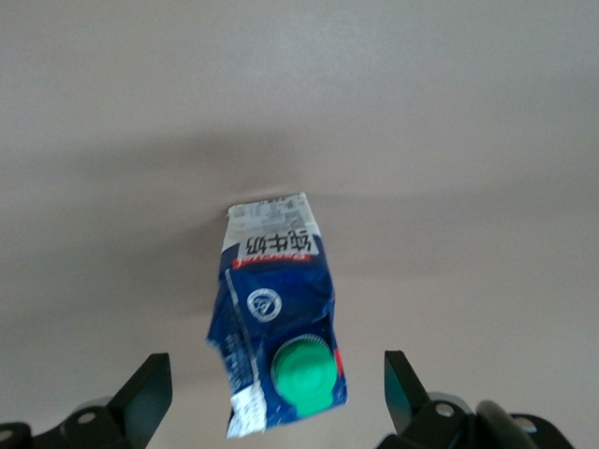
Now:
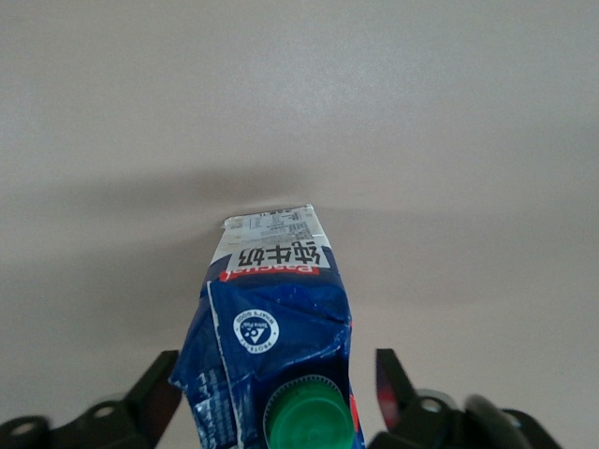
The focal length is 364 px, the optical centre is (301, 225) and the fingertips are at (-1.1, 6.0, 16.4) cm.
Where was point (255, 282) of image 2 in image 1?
[261, 268]
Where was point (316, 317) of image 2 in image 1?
[308, 294]
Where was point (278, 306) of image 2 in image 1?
[279, 286]
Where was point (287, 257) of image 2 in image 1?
[285, 246]
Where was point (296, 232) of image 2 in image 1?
[291, 220]
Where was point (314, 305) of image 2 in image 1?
[306, 285]
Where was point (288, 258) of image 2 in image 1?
[286, 247]
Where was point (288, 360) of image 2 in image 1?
[288, 326]
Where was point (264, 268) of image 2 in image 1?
[267, 257]
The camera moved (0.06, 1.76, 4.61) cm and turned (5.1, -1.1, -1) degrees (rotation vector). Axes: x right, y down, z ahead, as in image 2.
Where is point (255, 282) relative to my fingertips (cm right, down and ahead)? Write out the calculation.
In image 1: (261, 268)
Lens distortion: small
Corrected for the turn = (261, 268) rotated by (-5.1, 1.1, 1) degrees = (266, 301)
Shift in y = 301 - 282 = 19 px
Pixels from centre = 301 - 225 = 76 px
Depth = (focal length * move down - pixels from centre * move ahead) / shift = (364 * 1.76 - 76 * 4.61) / 19 = (640.64 - 350.36) / 19 = 290.28 / 19 = 15.3 cm
Right of the camera = (x - centre x) * depth / focal length = (255 - 301) * 15.3 / 364 = -1.9 cm
Down from the camera = (y - centre y) * depth / focal length = (282 - 225) * 15.3 / 364 = 2.4 cm
Offset = (right, down, depth) - fingertips = (-1.9, 2.4, 15.3) - (-1.1, 6.0, 16.4) = (-0.8, -3.6, -1.1) cm
Would the fingertips close on that exact spot? no
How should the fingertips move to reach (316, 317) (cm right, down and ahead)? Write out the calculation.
In image 1: (308, 294)
Lens distortion: small
Corrected for the turn = (308, 294) rotated by (-5.1, 1.1, 1) degrees = (314, 328)
Shift in y = 328 - 317 = 11 px
Pixels from centre = 328 - 225 = 103 px
Depth = (focal length * move down - pixels from centre * move ahead) / shift = (364 * 1.76 - 103 * 4.61) / 11 = (640.64 - 474.83) / 11 = 165.81 / 11 = 15.1 cm
Right of the camera = (x - centre x) * depth / focal length = (316 - 301) * 15.1 / 364 = 0.6 cm
Down from the camera = (y - centre y) * depth / focal length = (317 - 225) * 15.1 / 364 = 3.8 cm
Offset = (right, down, depth) - fingertips = (0.6, 3.8, 15.1) - (-1.1, 6.0, 16.4) = (1.7, -2.2, -1.3) cm
Would the fingertips close on that exact spot? no
